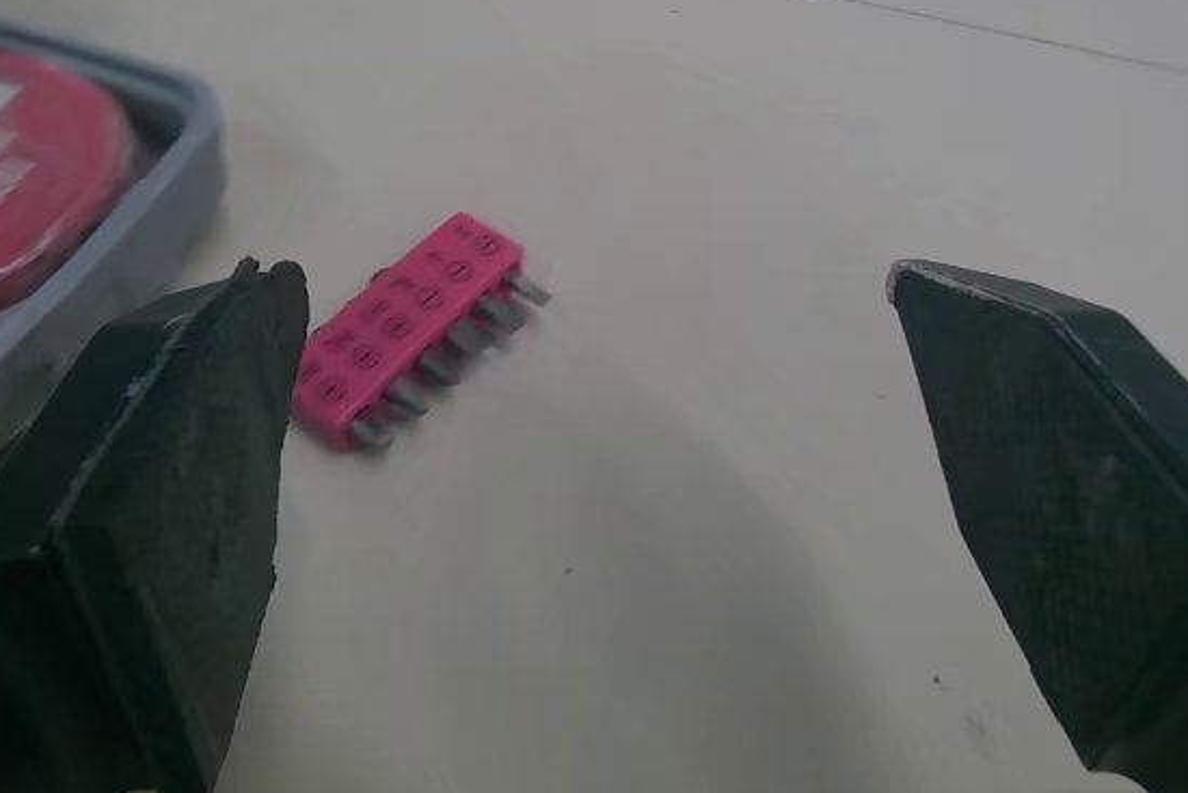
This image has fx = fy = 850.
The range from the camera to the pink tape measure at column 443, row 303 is 146 mm.
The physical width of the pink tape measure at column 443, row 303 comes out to 22 mm.
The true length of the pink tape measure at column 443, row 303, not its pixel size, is 48 mm.
